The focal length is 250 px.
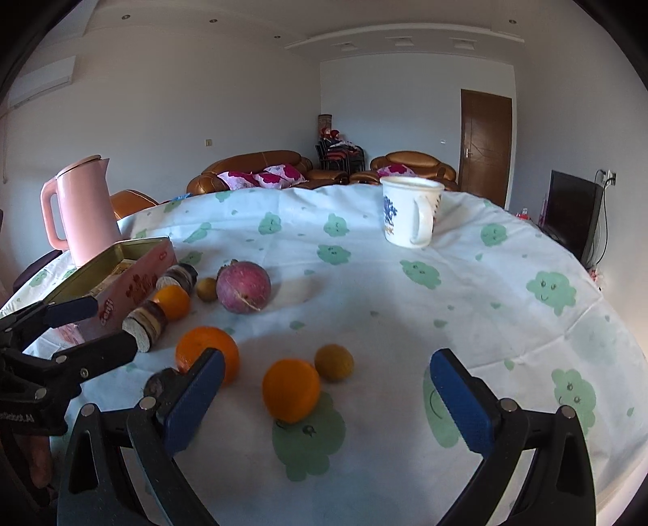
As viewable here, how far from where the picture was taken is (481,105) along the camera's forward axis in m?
2.66

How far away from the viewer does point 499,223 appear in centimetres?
32.3

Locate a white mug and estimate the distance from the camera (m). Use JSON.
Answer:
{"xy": [408, 216], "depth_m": 0.330}

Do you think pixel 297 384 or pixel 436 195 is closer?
pixel 297 384

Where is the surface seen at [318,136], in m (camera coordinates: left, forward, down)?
(0.174, 4.143, -2.694)

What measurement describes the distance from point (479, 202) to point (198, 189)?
2.65 meters

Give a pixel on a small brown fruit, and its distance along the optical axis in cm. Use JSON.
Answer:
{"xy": [334, 362], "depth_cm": 15.8}

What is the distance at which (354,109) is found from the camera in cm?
371.0

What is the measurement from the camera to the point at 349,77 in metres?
3.41

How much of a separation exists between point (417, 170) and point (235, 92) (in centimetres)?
283.8

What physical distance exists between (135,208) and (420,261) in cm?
150.9

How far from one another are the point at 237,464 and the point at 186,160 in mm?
3082

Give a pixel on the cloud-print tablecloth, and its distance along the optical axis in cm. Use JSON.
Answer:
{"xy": [444, 291], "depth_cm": 25.4}

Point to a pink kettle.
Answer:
(86, 210)

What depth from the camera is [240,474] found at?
0.334 ft

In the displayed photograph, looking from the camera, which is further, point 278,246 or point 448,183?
point 448,183

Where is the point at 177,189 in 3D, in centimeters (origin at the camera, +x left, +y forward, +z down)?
(170.1, 232.3, -101.5)

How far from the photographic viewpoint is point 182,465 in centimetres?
9.9

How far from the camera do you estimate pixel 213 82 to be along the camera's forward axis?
2.13 metres

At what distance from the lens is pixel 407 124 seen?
11.276 feet

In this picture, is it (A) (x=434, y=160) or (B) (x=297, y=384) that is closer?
(B) (x=297, y=384)
